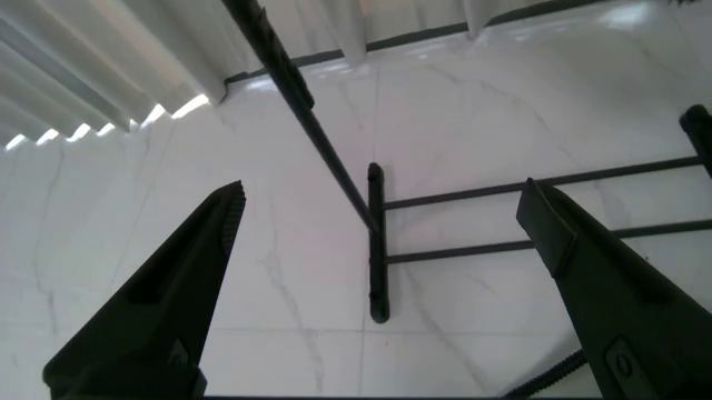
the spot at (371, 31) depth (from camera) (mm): 1185
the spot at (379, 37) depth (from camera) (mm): 1197
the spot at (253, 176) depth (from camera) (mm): 1128
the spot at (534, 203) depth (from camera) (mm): 187
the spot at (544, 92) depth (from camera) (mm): 942
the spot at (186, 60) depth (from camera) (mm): 1218
